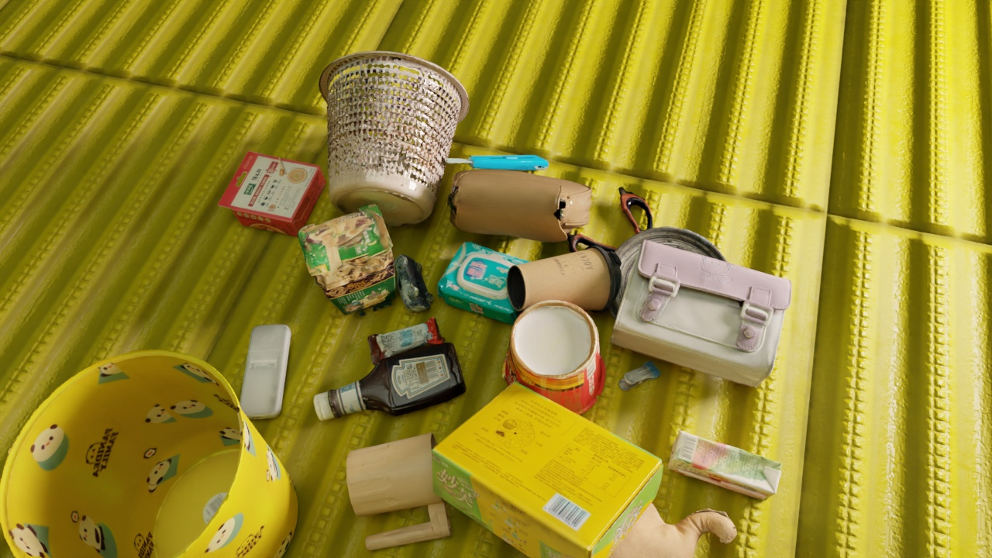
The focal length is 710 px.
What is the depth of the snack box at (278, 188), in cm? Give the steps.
Edge pixels: (228, 185), (316, 202)
Real size ≈ 14.1 cm
Size in pixels = sqrt((316 - 228)^2 + (202 - 185)^2) = 90 px
Distance = focal length * real size / size in pixels = 710 * 14.1 / 90 = 111.2 cm
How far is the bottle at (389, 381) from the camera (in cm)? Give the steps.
Edge pixels: (314, 410), (459, 364)
Real size ≈ 20.1 cm
Size in pixels = sqrt((459 - 314)^2 + (410 - 364)^2) = 152 px
Distance = focal length * real size / size in pixels = 710 * 20.1 / 152 = 93.9 cm
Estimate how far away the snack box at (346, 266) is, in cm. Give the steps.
Edge pixels: (329, 219), (362, 314)
Real size ≈ 14.1 cm
Size in pixels = sqrt((362 - 329)^2 + (314 - 219)^2) = 101 px
Distance = focal length * real size / size in pixels = 710 * 14.1 / 101 = 99.1 cm
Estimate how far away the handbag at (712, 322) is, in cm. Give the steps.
Edge pixels: (623, 289), (779, 336)
Real size ≈ 21.0 cm
Size in pixels = sqrt((779 - 623)^2 + (336 - 289)^2) = 163 px
Distance = focal length * real size / size in pixels = 710 * 21.0 / 163 = 91.5 cm
